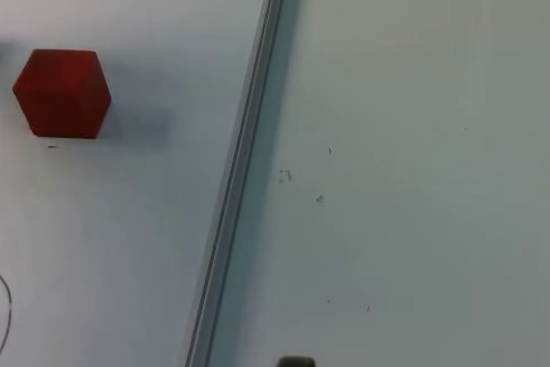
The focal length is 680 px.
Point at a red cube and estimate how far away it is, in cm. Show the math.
Location: (59, 89)
Opposite edges: (13, 91), (109, 95)
Size in pixels = sqrt((109 - 13)**2 + (95 - 91)**2) = 96 px
True size ~ 7.1 cm
Depth = focal length * true size / size in pixels = 680 * 7.1 / 96 = 50.3 cm
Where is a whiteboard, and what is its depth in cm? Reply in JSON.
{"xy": [100, 226], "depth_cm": 49.2}
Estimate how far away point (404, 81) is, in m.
0.60
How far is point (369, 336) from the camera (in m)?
0.44
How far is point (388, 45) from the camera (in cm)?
63.5
